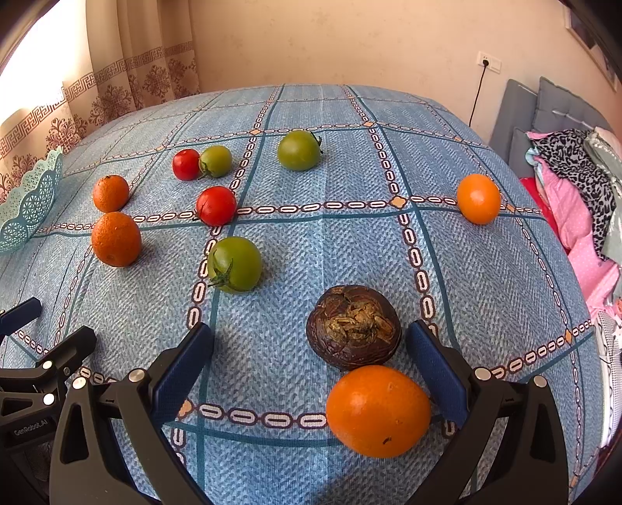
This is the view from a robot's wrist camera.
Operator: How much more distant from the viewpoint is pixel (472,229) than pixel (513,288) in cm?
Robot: 3.3
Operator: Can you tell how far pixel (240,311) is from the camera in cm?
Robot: 12.0
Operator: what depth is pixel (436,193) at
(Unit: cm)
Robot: 16.9
